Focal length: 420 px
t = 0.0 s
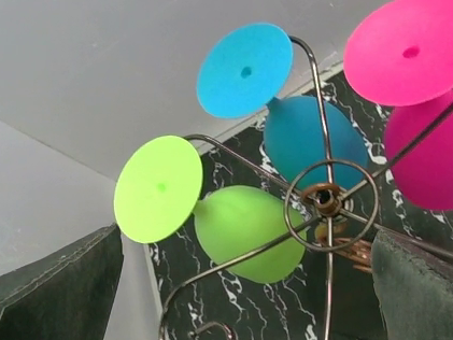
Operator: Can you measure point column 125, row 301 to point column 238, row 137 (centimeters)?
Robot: 31.3
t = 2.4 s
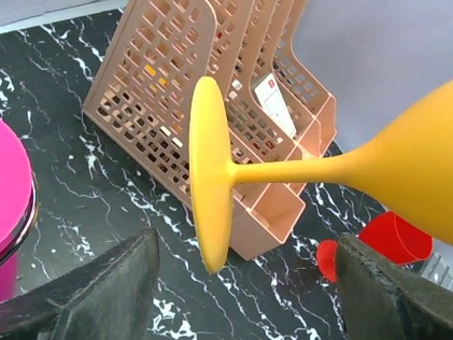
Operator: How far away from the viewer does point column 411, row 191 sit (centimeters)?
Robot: 14.3
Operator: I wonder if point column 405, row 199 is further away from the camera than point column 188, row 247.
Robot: no
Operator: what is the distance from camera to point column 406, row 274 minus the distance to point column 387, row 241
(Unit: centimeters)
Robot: -47.8
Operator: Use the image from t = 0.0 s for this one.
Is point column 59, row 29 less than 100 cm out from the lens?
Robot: yes
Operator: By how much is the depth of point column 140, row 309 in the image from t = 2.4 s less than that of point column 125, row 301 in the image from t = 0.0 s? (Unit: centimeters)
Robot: 51.1
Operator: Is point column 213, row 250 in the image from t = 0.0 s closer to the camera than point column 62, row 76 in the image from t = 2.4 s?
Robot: yes
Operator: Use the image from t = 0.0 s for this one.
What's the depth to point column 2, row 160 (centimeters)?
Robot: 56.9
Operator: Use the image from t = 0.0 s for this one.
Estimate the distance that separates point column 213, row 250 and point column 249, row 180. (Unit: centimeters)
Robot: 32.8
